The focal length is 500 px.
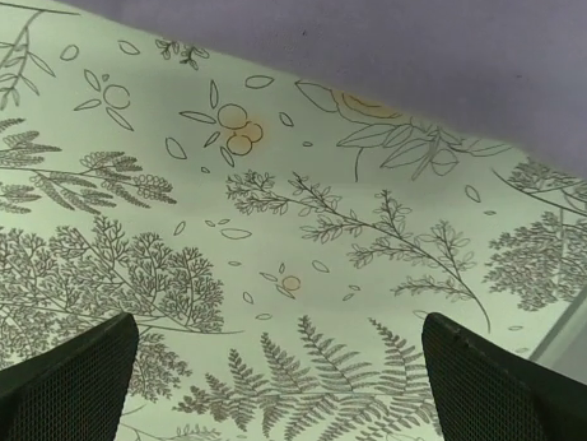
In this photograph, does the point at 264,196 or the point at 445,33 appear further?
the point at 264,196

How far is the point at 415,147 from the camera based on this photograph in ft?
0.564

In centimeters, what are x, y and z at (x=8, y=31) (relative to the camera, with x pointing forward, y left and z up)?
(14.9, 8.4, 5.5)

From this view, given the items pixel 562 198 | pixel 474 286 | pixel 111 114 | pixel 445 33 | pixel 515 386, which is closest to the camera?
pixel 515 386

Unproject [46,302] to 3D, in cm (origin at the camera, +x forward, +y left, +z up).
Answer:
(20.4, 10.3, -3.4)

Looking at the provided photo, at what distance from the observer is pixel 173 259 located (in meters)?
0.194

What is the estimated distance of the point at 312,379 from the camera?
0.234 metres

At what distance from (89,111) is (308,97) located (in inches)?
2.78

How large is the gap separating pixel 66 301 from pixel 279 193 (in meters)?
0.102

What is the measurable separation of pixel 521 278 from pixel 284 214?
3.98 inches

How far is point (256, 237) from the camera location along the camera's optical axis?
0.623 ft

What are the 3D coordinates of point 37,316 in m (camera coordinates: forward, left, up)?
(0.208, 0.110, -0.041)

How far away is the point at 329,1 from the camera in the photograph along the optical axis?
141 millimetres

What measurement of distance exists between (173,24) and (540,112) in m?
0.111

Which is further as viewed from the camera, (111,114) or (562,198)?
(562,198)

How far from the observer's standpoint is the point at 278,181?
17.7 centimetres

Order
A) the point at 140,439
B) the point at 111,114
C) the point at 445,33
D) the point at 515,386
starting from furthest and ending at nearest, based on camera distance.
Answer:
the point at 140,439, the point at 111,114, the point at 445,33, the point at 515,386

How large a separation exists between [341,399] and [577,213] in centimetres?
13.4

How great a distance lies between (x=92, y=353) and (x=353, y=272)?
0.114 meters

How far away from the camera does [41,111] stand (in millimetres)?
161

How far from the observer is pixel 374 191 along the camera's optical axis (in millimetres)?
181

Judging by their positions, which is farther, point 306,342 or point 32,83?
point 306,342

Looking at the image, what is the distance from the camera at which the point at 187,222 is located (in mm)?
186
